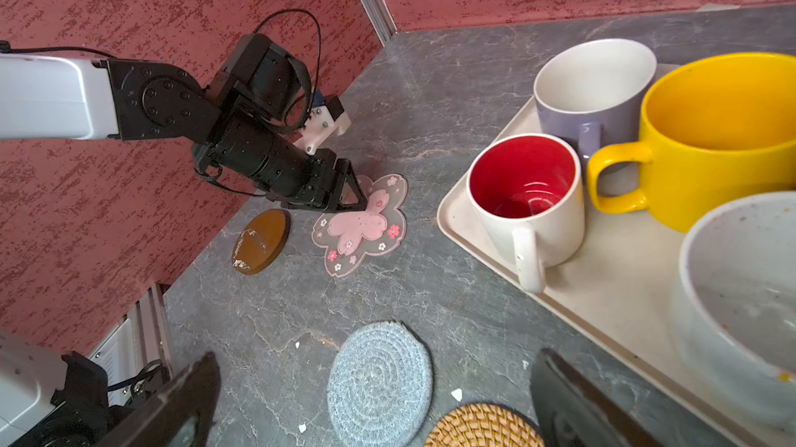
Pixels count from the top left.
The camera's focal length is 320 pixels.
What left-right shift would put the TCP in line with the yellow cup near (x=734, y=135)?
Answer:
right 26.9 cm
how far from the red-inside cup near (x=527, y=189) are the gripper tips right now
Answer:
~26.2 cm
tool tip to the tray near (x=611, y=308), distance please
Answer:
~24.0 cm
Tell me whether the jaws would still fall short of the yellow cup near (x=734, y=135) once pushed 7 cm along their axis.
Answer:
yes
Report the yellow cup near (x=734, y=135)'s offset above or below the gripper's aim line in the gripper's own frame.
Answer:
up 1.5 cm
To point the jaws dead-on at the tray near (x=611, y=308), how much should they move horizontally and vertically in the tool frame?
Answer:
right 18.6 cm, then down 9.8 cm
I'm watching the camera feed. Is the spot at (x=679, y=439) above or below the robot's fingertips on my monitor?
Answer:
below
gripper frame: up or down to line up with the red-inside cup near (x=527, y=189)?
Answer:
down
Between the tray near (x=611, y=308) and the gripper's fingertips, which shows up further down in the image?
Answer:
the gripper's fingertips
